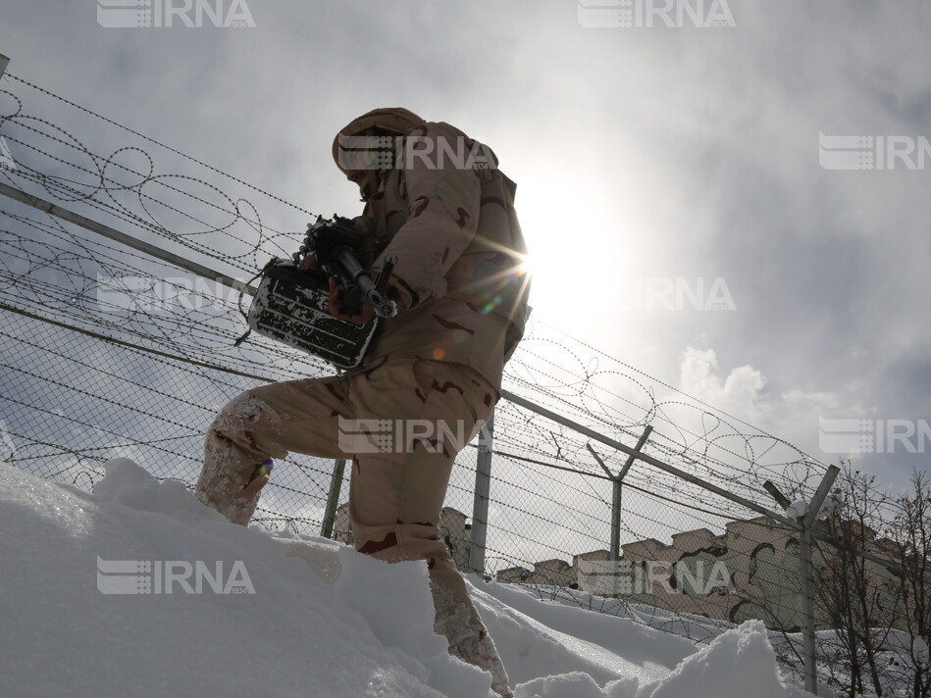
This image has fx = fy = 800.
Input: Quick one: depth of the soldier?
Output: 2.41 m
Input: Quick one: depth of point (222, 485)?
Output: 2.48 m
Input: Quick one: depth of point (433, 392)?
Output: 2.35 m
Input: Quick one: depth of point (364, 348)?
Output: 2.52 m
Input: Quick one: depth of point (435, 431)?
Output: 2.31 m
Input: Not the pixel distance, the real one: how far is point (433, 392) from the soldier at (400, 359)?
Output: 0.15 m
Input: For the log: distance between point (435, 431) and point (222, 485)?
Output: 0.70 m
